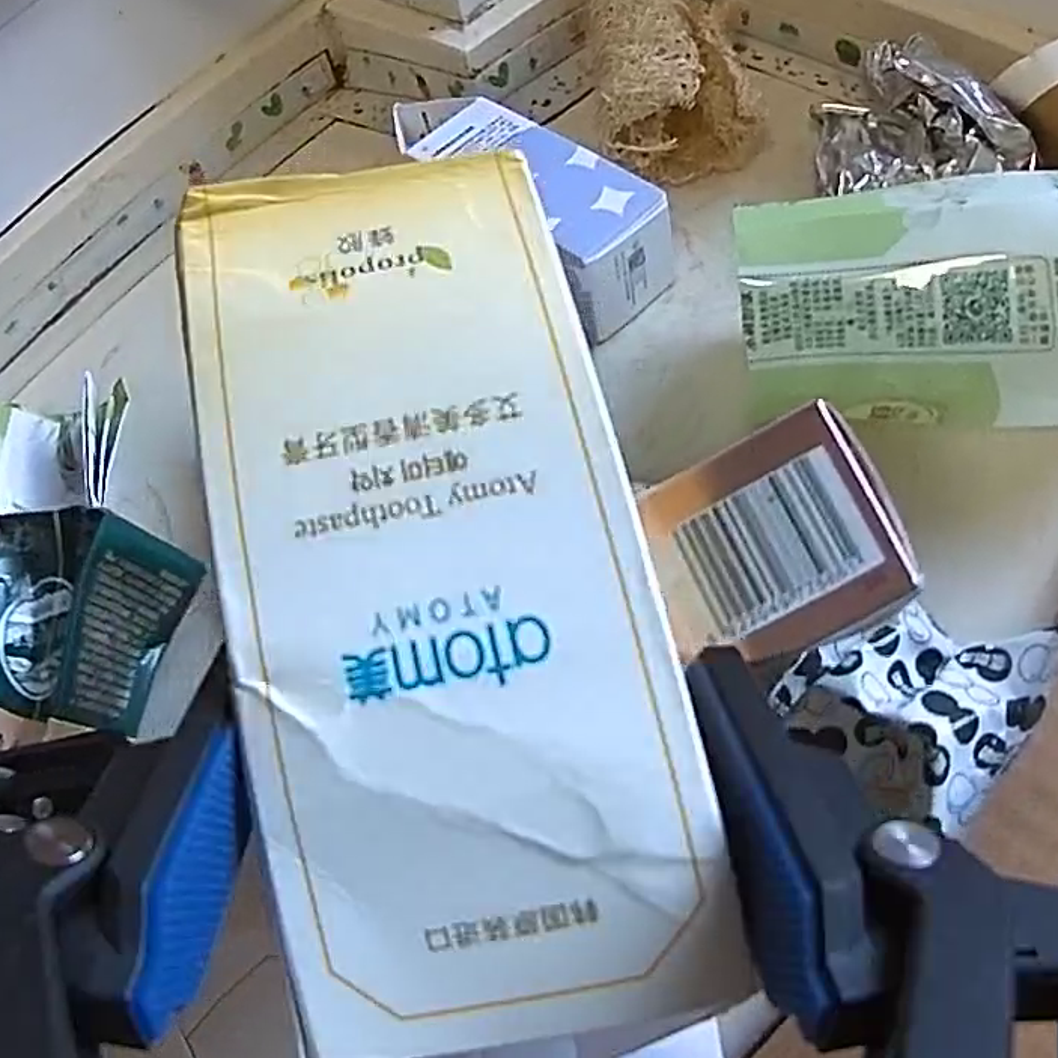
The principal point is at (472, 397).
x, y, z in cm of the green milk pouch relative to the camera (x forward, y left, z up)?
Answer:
(20.7, 9.9, -4.5)
